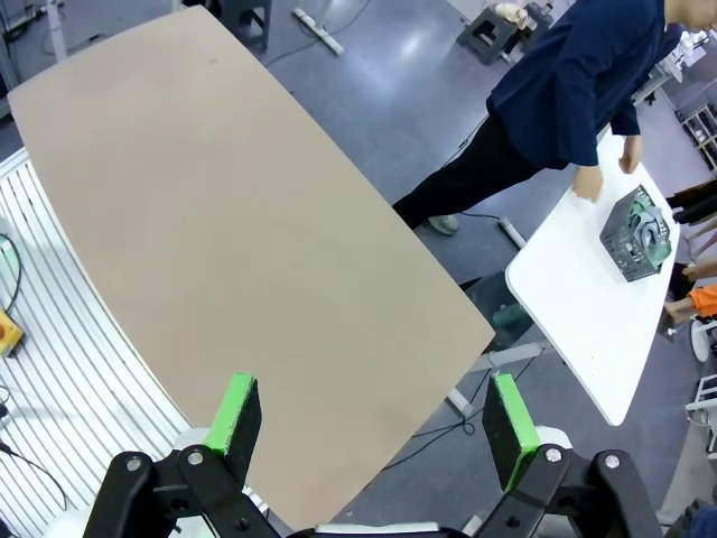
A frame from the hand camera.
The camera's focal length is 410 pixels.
Which is at a greater distance from the camera, the point at 240,189 or the point at 275,31? the point at 275,31
The point at 676,482 — depth? 88.1 in
distance camera the point at 378,220 34.3 in
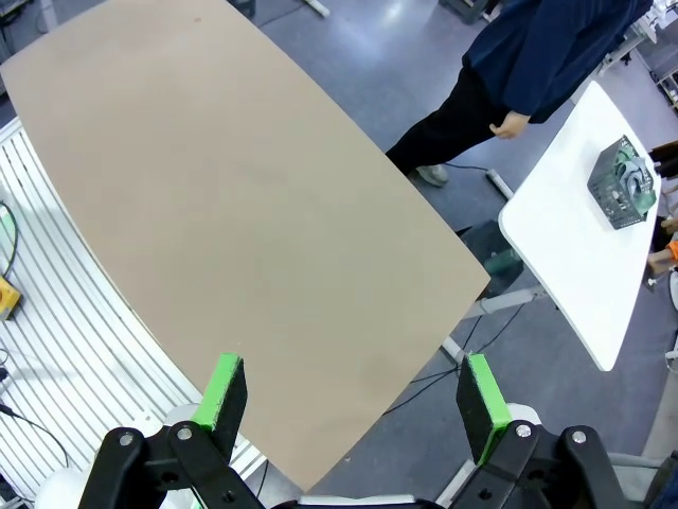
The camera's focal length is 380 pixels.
Which is at a greater distance from the camera, the point at 520,157 or the point at 548,198? the point at 520,157
The point at 333,331 — depth? 27.0 in
distance camera the point at 168,21 29.5 in
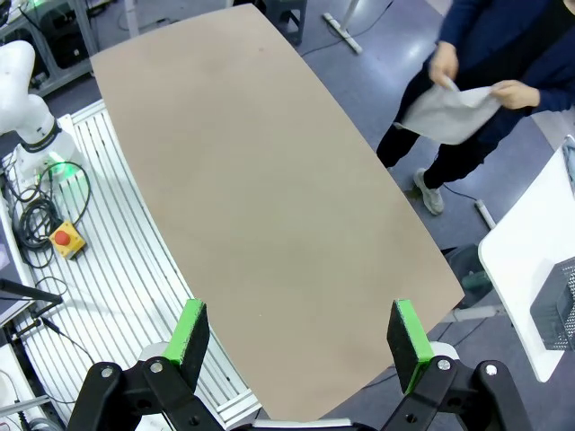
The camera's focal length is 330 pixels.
Which is at a greater distance from the camera, the point at 564,249 or the point at 321,345? the point at 564,249
The point at 116,264 — depth? 30.7 in
distance camera the point at 331,363 26.7 in
